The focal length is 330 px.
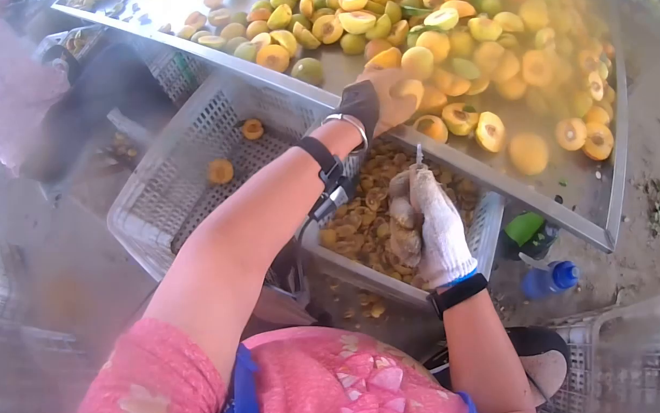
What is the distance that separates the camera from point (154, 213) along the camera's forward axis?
80.2 cm

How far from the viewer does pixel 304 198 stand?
37.0cm

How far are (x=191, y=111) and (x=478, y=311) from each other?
2.491 ft

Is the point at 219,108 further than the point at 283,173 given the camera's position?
Yes

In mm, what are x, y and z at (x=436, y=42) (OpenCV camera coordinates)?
(177, -280, 492)

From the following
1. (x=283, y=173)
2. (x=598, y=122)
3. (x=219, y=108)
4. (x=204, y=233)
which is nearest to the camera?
(x=204, y=233)

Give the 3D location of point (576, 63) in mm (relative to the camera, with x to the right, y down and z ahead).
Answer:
(479, -281, 470)

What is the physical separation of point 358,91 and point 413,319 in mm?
606

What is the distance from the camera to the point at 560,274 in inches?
23.34

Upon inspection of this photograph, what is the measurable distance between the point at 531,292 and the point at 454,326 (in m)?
0.529

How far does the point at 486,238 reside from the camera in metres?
0.586

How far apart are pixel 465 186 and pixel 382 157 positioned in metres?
0.240

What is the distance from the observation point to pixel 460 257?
0.350 m

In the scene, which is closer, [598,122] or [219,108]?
[598,122]

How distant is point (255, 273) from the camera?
1.032 ft

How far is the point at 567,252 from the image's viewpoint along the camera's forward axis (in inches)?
30.92

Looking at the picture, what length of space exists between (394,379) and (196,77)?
3.565 ft

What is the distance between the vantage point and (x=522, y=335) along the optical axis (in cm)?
38.2

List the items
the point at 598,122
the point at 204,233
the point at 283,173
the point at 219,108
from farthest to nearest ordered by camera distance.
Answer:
the point at 219,108 → the point at 598,122 → the point at 283,173 → the point at 204,233

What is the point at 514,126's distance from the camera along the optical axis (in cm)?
52.7

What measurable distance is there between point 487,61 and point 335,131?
32.3cm

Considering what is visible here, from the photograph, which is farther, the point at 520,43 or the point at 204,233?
the point at 520,43

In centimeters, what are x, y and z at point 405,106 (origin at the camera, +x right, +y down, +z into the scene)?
(10.4, -14.2, 44.3)
